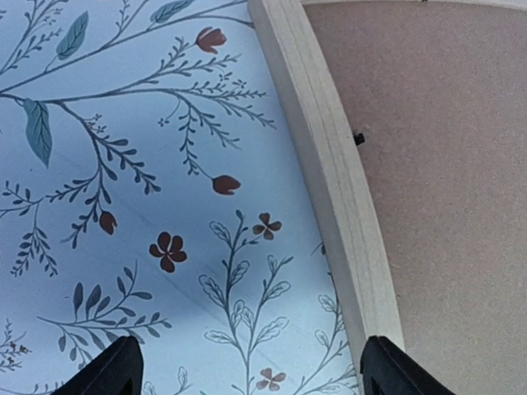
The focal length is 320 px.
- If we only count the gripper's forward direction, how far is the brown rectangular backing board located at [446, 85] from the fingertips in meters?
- 0.089m.
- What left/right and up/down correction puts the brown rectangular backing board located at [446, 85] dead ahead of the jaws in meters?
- Right by 0.101m; up by 0.078m.
